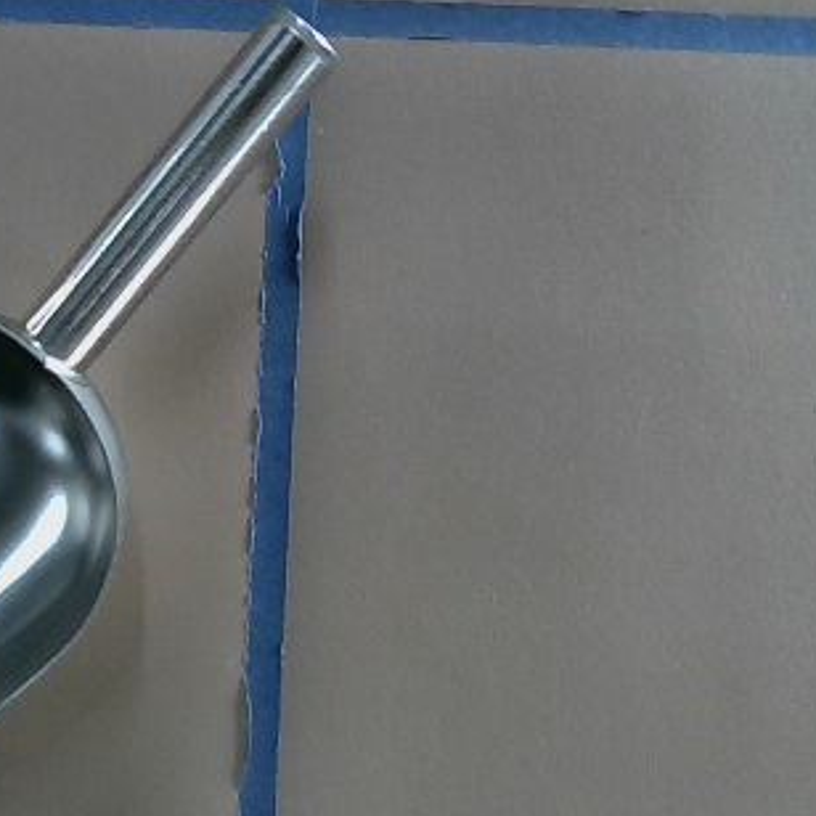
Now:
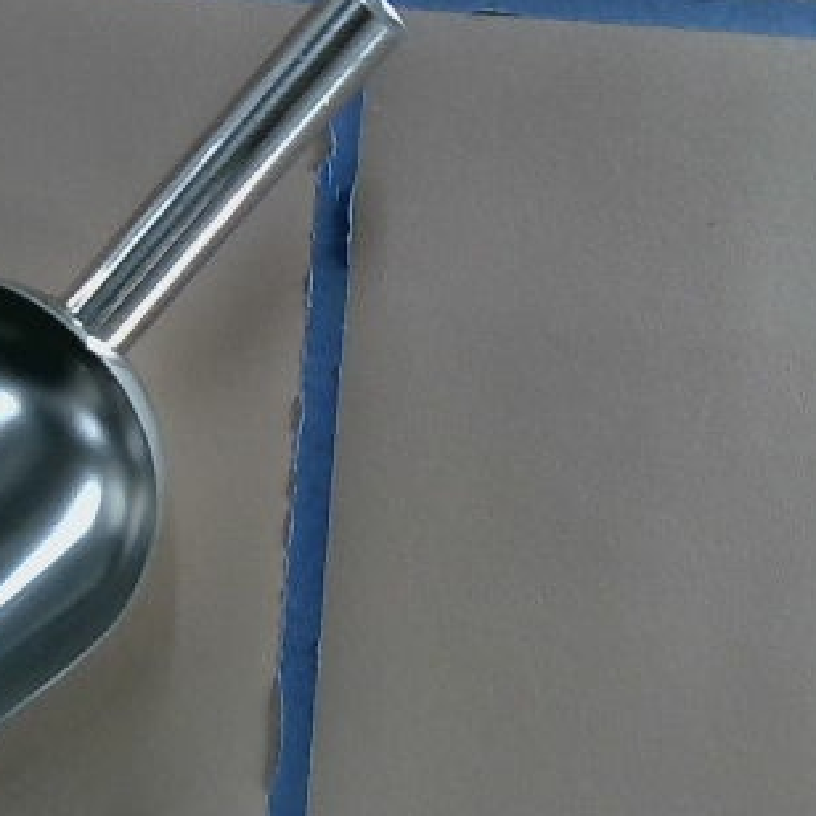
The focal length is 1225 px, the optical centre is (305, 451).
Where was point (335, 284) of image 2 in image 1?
[287, 300]
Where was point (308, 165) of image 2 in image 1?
[258, 187]
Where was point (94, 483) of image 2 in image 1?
[60, 496]
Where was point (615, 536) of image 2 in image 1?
[563, 533]
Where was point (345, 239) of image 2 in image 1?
[296, 257]
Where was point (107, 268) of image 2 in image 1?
[64, 291]
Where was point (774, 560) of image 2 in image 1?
[717, 551]
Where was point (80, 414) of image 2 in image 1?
[45, 431]
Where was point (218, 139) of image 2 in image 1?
[165, 165]
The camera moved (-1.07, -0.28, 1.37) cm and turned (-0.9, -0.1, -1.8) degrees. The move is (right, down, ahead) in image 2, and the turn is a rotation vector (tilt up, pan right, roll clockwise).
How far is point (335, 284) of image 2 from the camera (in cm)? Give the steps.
Same point in image 1: (287, 300)
Lens distortion: small
Without the rotation = (287, 300) rotated by (0.9, 0.1, 1.8) degrees = (294, 280)
Parallax in x = 294 - 335 = -41 px
Pixels from centre = 294 - 305 = -11 px
Depth = (focal length * move right - pixels from centre * move ahead) / parallax = (1225 * (-1.07) - (-11) * 1.37) / (-41) = (-1310.75 - (-15.07)) / (-41) = -1295.68 / (-41) = 31.6 cm
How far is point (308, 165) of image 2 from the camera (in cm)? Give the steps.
Same point in image 1: (258, 187)
Lens distortion: small
Without the rotation = (258, 187) rotated by (0.9, 0.1, 1.8) degrees = (269, 165)
Parallax in x = 269 - 308 = -39 px
Pixels from centre = 269 - 305 = -36 px
Depth = (focal length * move right - pixels from centre * move ahead) / parallax = (1225 * (-1.07) - (-36) * 1.37) / (-39) = (-1310.75 - (-49.32)) / (-39) = -1261.43 / (-39) = 32.3 cm
